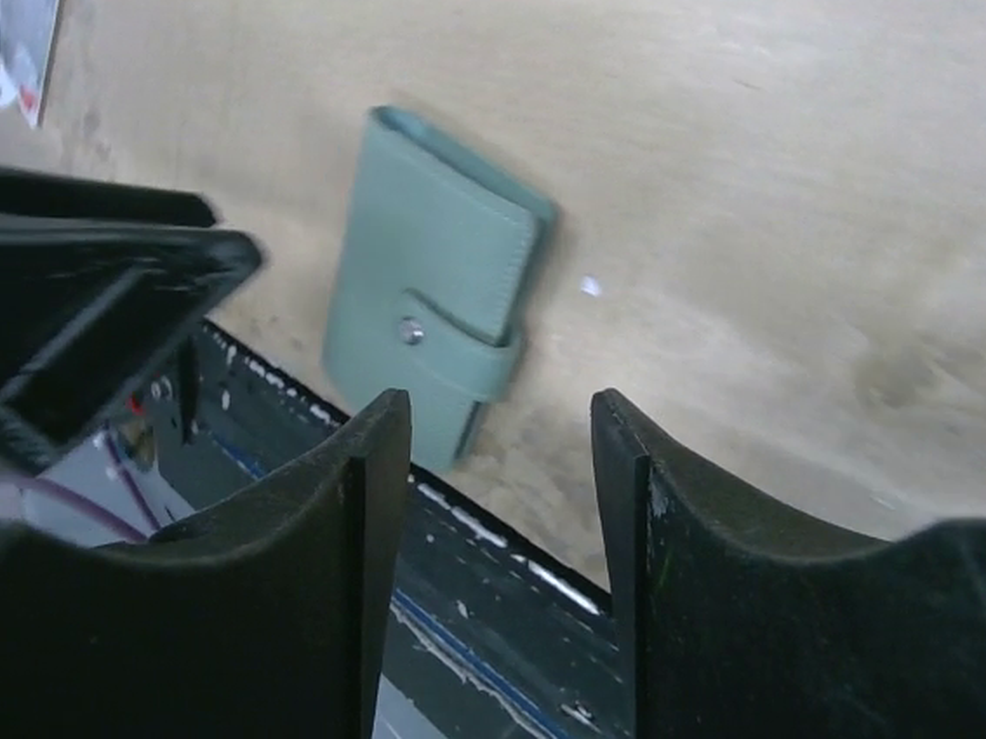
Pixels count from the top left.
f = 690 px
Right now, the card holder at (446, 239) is 3 inches from the gripper tips.
